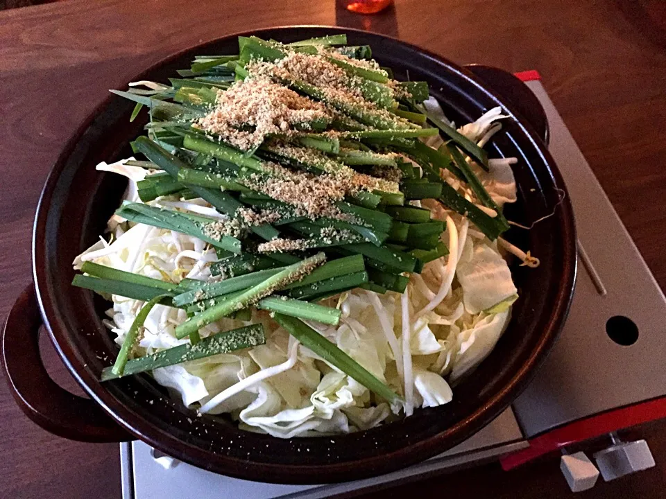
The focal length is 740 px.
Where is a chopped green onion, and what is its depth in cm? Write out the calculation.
Location: (192, 351)
Endpoints: (100, 378), (263, 332)
Size in the image = sqrt((263 - 100)^2 + (378 - 332)^2) = 169 px
Actual size: about 7.2 cm
Depth = focal length * actual size / size in the image = 740 * 7.2 / 169 = 31.5 cm
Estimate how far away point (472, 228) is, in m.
0.368
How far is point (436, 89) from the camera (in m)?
0.401
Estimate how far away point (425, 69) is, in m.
0.397
